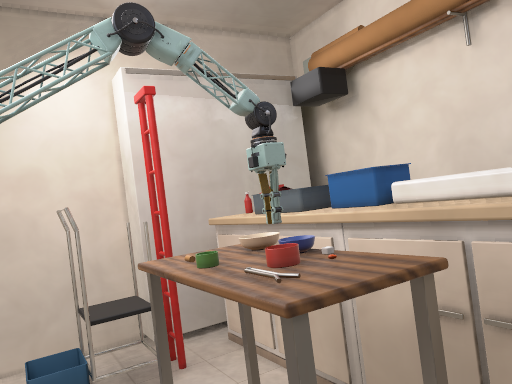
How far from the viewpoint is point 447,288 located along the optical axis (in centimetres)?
142.3

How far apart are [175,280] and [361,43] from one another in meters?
2.60

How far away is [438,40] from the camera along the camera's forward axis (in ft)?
9.41

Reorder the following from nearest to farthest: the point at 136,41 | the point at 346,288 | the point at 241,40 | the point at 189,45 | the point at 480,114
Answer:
the point at 346,288
the point at 136,41
the point at 189,45
the point at 480,114
the point at 241,40

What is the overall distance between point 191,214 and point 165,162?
0.45m

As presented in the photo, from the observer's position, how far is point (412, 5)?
277.1 centimetres

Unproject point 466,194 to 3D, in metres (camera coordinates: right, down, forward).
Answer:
(0.783, 0.009, 1.536)

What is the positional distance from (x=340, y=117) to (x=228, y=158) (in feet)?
3.70

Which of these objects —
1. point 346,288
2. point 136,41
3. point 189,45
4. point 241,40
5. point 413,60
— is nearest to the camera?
point 346,288

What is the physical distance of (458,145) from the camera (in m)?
2.82

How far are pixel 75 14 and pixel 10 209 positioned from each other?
5.211 feet

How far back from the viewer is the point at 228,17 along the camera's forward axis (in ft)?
11.97

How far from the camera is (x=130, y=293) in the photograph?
329.9 centimetres

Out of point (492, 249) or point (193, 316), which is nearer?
point (492, 249)

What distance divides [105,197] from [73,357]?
1208 millimetres

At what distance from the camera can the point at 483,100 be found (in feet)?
8.67

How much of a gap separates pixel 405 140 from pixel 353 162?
59.2 centimetres

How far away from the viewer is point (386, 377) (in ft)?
5.61

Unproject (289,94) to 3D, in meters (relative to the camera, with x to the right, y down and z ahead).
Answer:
(0.310, -0.903, 3.825)

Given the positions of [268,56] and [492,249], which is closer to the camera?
[492,249]

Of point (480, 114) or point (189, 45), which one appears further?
point (480, 114)

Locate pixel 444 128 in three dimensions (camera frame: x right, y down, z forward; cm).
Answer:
(132.3, -44.6, 289.7)

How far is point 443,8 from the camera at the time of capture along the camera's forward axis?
8.605 feet
